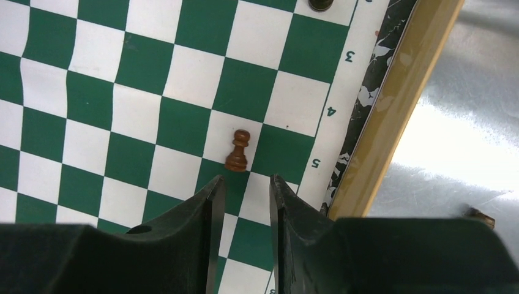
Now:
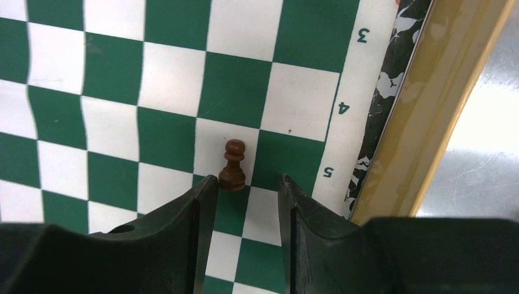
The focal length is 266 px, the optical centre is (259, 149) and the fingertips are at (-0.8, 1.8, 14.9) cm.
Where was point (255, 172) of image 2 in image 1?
[255, 159]
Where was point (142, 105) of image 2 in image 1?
[166, 95]
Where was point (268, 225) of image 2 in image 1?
[260, 201]
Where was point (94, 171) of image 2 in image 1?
[114, 150]
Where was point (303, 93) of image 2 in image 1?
[300, 97]
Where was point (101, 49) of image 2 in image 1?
[137, 47]
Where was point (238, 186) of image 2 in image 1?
[241, 168]
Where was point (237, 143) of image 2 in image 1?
[244, 132]
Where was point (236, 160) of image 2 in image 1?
[242, 146]
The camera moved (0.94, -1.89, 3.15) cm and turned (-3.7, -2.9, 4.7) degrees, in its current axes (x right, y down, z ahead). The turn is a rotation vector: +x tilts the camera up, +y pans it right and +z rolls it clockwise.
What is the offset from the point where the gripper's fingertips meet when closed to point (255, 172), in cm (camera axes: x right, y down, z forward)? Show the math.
In image 1: (255, 159)
Lens distortion: small
Without the rotation = (255, 159) rotated by (3.7, 2.9, -4.7) degrees = (269, 142)
Disparity in y = 142 - 172 = -30 px
Pixels from centre = 142 - 149 = -7 px
Depth = (focal length * move down - pixels from centre * move ahead) / disparity = (266 * (-1.89) - (-7) * 3.15) / (-30) = (-502.74 - (-22.05)) / (-30) = -480.69 / (-30) = 16.0 cm
Right of the camera = (x - centre x) * depth / focal length = (255 - 259) * 16.0 / 266 = -0.2 cm
Down from the camera = (y - centre y) * depth / focal length = (172 - 149) * 16.0 / 266 = 1.4 cm
Offset = (right, down, depth) - fingertips = (-0.2, 1.4, 16.0) - (-0.8, 1.8, 14.9) = (0.6, -0.4, 1.1) cm
Between the fingers? maybe
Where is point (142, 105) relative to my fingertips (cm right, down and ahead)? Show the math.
In image 1: (166, 95)
Lens distortion: small
Without the rotation = (166, 95) rotated by (3.7, 2.9, -4.7) degrees = (175, 85)
Disparity in x = 175 - 142 = 33 px
Pixels from centre = 175 - 259 = -84 px
Depth = (focal length * move right - pixels from centre * move ahead) / disparity = (266 * 0.94 - (-84) * 3.15) / 33 = (250.04 - (-264.6)) / 33 = 514.64 / 33 = 15.6 cm
Right of the camera = (x - centre x) * depth / focal length = (142 - 259) * 15.6 / 266 = -6.9 cm
Down from the camera = (y - centre y) * depth / focal length = (105 - 149) * 15.6 / 266 = -2.6 cm
Offset = (right, down, depth) - fingertips = (-6.9, -2.6, 15.6) - (-0.8, 1.8, 14.9) = (-6.1, -4.4, 0.7) cm
Between the fingers? no
